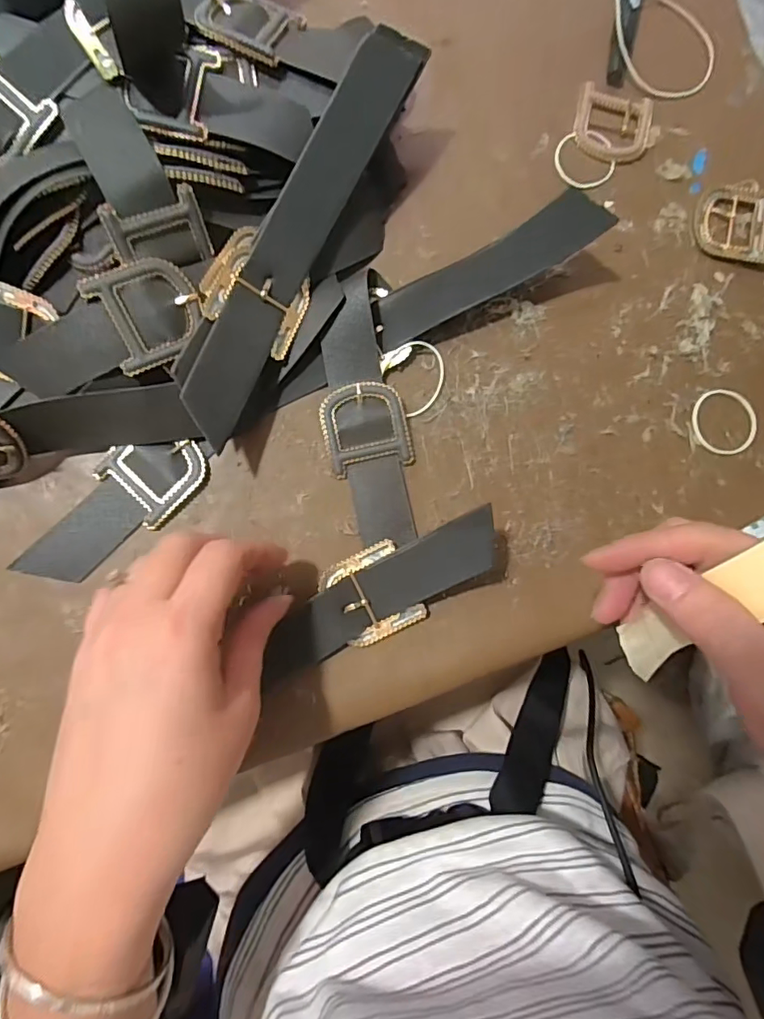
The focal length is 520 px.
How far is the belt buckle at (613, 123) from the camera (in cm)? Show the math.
Edges: (593, 82), (593, 159)
Real span ≈ 4.9 cm
Apparent span = 159 - 82 = 77 px
Depth = focal length × real span / apparent span = 520 × 4.9 / 77 = 33.1 cm
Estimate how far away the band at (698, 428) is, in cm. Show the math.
Edges: (723, 388), (723, 457)
Real span ≈ 4.1 cm
Apparent span = 457 - 388 = 69 px
Depth = focal length × real span / apparent span = 520 × 4.1 / 69 = 30.9 cm
